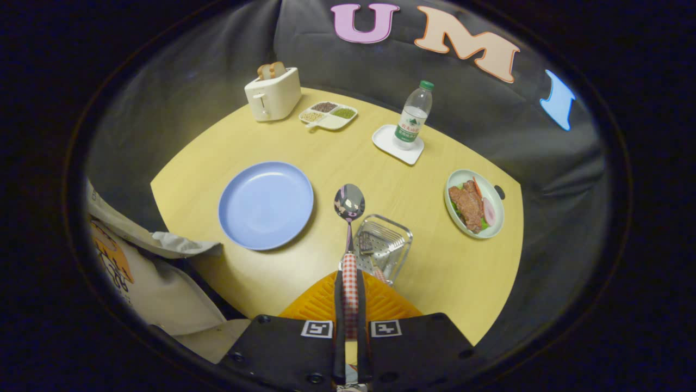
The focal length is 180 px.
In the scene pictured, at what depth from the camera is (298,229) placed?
299 millimetres

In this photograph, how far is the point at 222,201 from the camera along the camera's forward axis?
1.023 ft

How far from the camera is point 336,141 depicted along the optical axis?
446 millimetres

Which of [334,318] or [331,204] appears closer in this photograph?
[334,318]

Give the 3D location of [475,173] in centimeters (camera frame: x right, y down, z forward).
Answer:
(34.0, -9.2, 40.0)

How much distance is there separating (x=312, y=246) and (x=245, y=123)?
0.53 m

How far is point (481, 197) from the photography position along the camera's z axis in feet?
1.20

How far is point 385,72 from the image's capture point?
474 mm

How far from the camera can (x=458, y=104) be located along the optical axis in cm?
44.2

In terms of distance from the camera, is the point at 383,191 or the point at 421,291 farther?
the point at 383,191

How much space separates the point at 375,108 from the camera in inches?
21.77

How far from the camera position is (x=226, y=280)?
257mm

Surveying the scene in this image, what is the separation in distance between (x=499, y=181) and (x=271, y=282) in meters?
0.71

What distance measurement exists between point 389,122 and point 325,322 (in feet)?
1.94

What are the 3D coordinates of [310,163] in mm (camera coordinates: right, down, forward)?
(-98, -109, 406)

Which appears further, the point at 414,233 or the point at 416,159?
the point at 416,159

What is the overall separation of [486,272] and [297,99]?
32.58 inches
